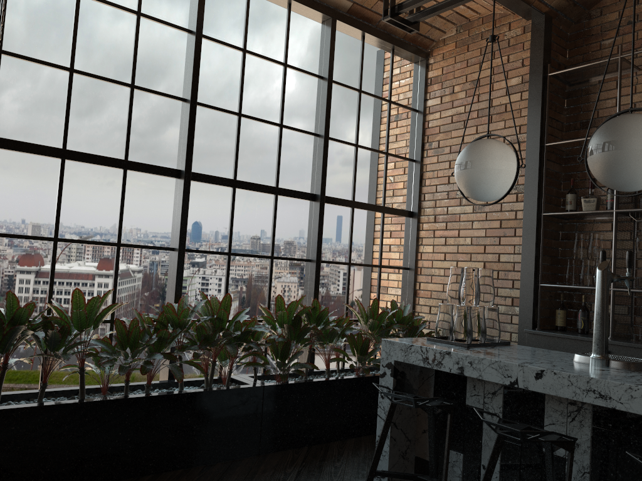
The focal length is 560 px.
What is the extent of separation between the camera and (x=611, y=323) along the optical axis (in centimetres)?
399

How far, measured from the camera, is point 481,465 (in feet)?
8.89

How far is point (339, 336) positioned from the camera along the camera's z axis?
4.31m

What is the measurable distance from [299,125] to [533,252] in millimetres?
2172

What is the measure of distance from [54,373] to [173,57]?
2.26 meters

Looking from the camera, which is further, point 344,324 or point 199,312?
point 344,324

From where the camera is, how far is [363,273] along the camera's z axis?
509 centimetres

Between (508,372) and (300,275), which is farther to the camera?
(300,275)

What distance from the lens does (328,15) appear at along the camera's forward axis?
4738 mm

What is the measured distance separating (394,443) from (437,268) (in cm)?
253

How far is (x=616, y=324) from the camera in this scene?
4.07 m

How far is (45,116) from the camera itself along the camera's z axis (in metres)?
3.42

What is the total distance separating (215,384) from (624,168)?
279 cm

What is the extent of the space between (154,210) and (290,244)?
118 centimetres

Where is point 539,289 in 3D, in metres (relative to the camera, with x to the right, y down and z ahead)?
(1.75, 0.39, 4.45)

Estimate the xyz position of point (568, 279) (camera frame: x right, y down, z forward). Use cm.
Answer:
(195, 30, 438)

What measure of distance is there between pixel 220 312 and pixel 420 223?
2.59 m

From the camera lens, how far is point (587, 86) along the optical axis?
4.67 metres

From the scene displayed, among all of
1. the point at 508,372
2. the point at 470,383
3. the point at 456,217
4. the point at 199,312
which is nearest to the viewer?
the point at 508,372

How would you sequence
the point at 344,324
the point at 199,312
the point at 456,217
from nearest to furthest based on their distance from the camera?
1. the point at 199,312
2. the point at 344,324
3. the point at 456,217

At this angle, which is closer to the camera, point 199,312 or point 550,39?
point 199,312

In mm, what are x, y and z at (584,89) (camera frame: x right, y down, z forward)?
(2216, -1271, 4685)

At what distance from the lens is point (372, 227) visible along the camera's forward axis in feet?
16.9
